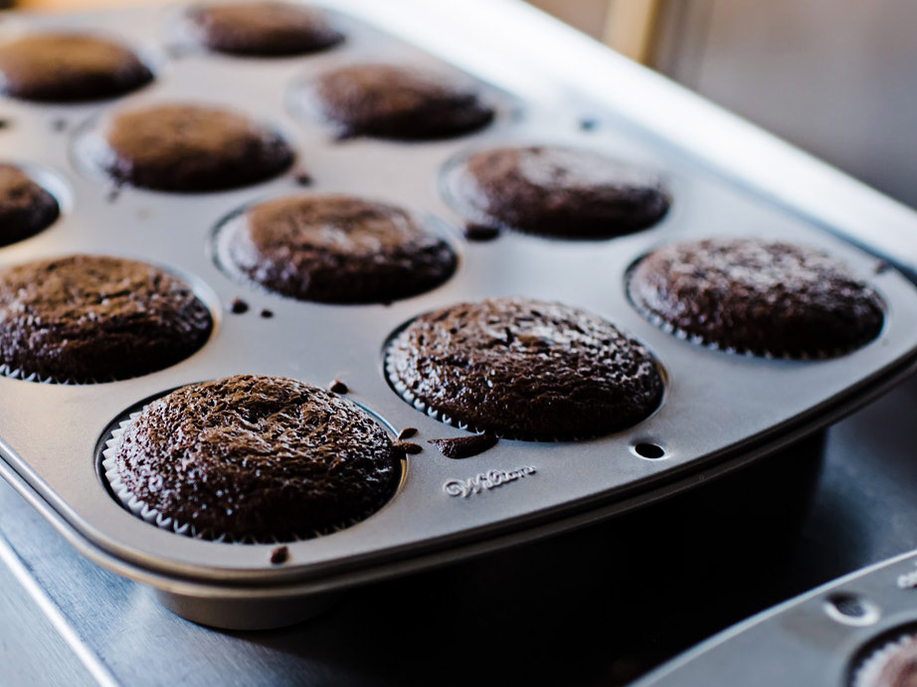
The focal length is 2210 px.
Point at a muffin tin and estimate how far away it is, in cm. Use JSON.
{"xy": [280, 326], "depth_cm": 62.5}
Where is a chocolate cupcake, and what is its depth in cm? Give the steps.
Pixel: (252, 461)
Endpoints: (103, 457), (400, 464)
Span in pixels = √((400 - 103)² + (464 - 457)²) = 297 px
Actual span ≈ 7.3 cm
Depth = focal length × actual span / span in pixels = 2210 × 7.3 / 297 = 54.3 cm
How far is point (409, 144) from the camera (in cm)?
75.0
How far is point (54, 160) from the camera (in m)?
0.72
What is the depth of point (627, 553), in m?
0.58
